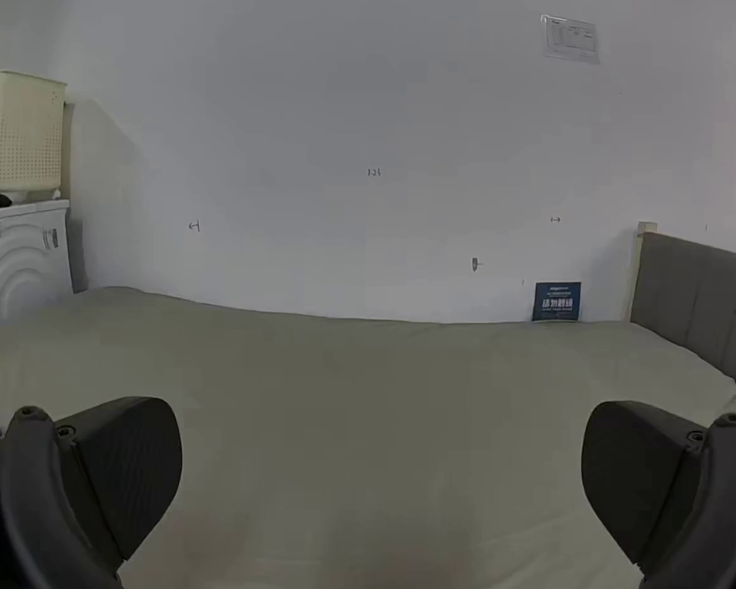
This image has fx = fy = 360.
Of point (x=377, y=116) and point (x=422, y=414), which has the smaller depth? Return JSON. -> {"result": "point (x=422, y=414)"}
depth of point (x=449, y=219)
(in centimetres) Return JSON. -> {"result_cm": 109.1}
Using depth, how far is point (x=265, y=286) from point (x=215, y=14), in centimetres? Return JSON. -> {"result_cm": 100.0}
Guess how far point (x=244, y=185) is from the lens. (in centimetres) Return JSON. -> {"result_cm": 111.6}
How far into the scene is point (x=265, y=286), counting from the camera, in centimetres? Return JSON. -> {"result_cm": 120.9}
